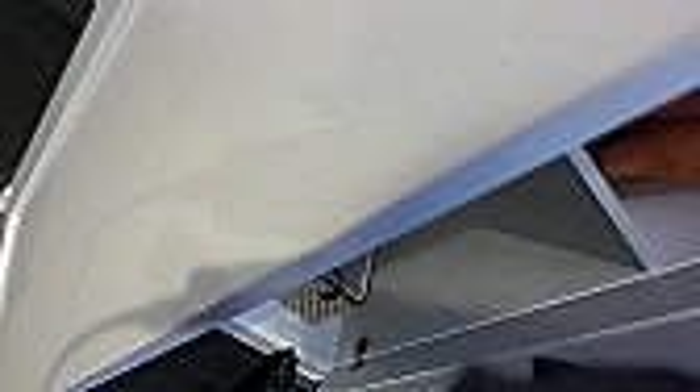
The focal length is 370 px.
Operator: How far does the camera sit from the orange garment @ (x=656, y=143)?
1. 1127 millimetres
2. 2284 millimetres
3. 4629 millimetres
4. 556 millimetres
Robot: 4. 556 millimetres
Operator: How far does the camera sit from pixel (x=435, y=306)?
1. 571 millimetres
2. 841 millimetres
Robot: 2. 841 millimetres
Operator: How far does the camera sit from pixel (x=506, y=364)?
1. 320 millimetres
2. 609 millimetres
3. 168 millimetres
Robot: 2. 609 millimetres
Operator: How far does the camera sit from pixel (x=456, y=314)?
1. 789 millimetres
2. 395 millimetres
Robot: 1. 789 millimetres
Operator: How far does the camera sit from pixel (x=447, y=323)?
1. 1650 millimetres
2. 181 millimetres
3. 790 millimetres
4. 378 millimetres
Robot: 3. 790 millimetres
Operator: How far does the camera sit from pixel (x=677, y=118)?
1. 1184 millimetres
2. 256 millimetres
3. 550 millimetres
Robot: 3. 550 millimetres
